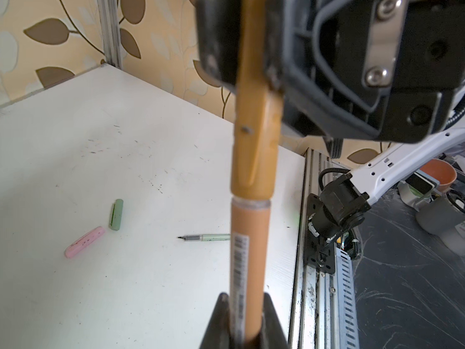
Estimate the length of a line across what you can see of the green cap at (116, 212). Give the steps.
Real size: about 5.6 cm
Edge pixels: (114, 230), (118, 199)
Size in pixels = sqrt((118 - 114)^2 + (230 - 199)^2) = 31 px
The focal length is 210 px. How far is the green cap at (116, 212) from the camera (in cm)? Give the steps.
Depth = focal length * real size / size in pixels = 210 * 5.6 / 31 = 37.9 cm
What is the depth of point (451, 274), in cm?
55.7
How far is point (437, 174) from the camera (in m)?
0.709
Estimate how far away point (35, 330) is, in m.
0.266
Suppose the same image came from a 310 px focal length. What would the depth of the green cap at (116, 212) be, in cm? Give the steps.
Depth = focal length * real size / size in pixels = 310 * 5.6 / 31 = 56.0 cm
